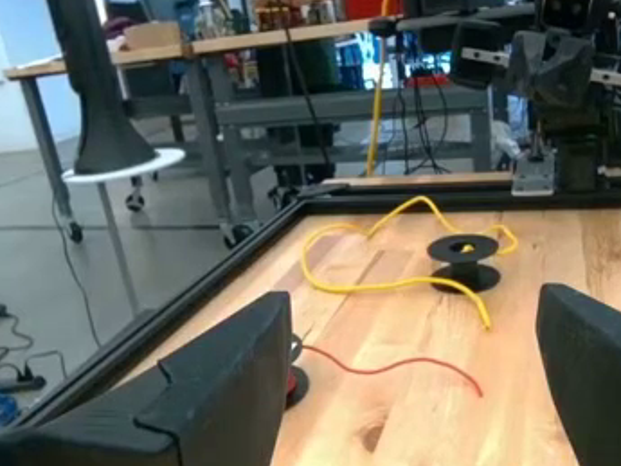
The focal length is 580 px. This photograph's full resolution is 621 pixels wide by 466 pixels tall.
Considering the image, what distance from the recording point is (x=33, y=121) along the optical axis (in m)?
3.204

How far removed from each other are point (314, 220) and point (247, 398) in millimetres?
727

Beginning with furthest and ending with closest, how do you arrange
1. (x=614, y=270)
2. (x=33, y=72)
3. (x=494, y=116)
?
(x=33, y=72) → (x=494, y=116) → (x=614, y=270)

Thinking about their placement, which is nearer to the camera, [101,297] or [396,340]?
[396,340]

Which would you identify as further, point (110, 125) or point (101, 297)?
point (101, 297)

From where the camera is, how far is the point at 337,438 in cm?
38.8

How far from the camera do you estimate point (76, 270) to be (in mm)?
2902

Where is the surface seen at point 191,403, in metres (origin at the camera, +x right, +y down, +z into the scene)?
(-0.013, 0.019, 0.066)

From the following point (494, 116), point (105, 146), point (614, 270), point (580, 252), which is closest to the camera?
point (614, 270)

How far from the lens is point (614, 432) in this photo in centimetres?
7.8

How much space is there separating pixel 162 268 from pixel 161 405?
9.140 ft

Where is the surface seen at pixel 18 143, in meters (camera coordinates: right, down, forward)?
(-2.513, -0.786, 5.267)

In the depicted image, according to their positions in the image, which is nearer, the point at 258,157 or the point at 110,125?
the point at 110,125

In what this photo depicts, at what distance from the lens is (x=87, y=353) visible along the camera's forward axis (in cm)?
212.6

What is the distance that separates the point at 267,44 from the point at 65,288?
4.687ft

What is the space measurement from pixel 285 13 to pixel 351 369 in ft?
6.389

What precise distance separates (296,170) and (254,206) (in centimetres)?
33.9

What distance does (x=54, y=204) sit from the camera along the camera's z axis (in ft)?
11.961

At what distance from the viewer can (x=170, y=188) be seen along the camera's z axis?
4150 millimetres

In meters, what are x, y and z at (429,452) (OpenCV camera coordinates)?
(0.074, 0.136, 0.360)

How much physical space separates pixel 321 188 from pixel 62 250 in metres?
2.684

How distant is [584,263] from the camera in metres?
0.560

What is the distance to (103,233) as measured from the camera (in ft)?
11.091
